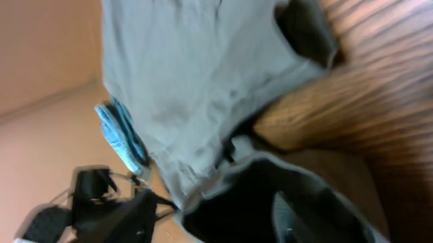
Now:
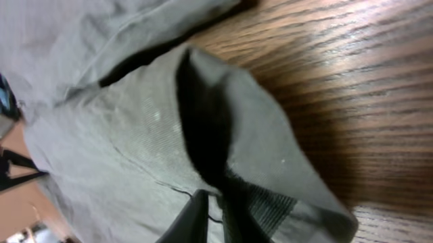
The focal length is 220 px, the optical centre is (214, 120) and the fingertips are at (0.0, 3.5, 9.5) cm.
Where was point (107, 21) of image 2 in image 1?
[224, 103]
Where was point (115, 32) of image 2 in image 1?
[230, 110]
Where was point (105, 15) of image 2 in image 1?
[223, 100]
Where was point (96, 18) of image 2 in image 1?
[217, 102]
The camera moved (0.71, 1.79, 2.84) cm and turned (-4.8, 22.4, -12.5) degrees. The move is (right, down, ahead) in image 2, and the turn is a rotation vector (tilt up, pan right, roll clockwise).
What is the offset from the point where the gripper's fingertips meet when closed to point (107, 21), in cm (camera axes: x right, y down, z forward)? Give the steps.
Match in image 1: (224, 103)
Lens distortion: small
Corrected for the turn = (224, 103) rotated by (4.8, -22.4, 12.5) degrees = (141, 76)
Parallax in y = 76 - 21 = 55 px
Pixels from centre = 76 - 120 = -44 px
Depth = (focal length * move down - pixels from centre * move ahead) / parallax = (220 * 1.79 - (-44) * 2.84) / 55 = (393.8 - (-124.96)) / 55 = 518.76 / 55 = 9.4 cm
Right of the camera = (x - centre x) * depth / focal length = (107 - 214) * 9.4 / 220 = -4.6 cm
Down from the camera = (y - centre y) * depth / focal length = (21 - 120) * 9.4 / 220 = -4.2 cm
Offset = (right, down, depth) - fingertips = (-4.6, -4.2, 9.4) - (0.0, 3.5, 9.5) = (-4.6, -7.7, -0.1) cm
Is that point where the fingertips would close? no
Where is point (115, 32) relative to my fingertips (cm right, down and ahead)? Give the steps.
Match in image 1: (230, 110)
Lens distortion: small
Corrected for the turn = (230, 110) rotated by (4.8, -22.4, 12.5) degrees = (146, 85)
Parallax in y = 85 - 32 = 53 px
Pixels from centre = 85 - 120 = -35 px
Depth = (focal length * move down - pixels from centre * move ahead) / parallax = (220 * 1.79 - (-35) * 2.84) / 53 = (393.8 - (-99.4)) / 53 = 493.2 / 53 = 9.3 cm
Right of the camera = (x - centre x) * depth / focal length = (115 - 214) * 9.3 / 220 = -4.2 cm
Down from the camera = (y - centre y) * depth / focal length = (32 - 120) * 9.3 / 220 = -3.7 cm
Offset = (right, down, depth) - fingertips = (-4.2, -3.7, 9.3) - (0.0, 3.5, 9.5) = (-4.2, -7.2, -0.2) cm
Is that point where the fingertips would close? no
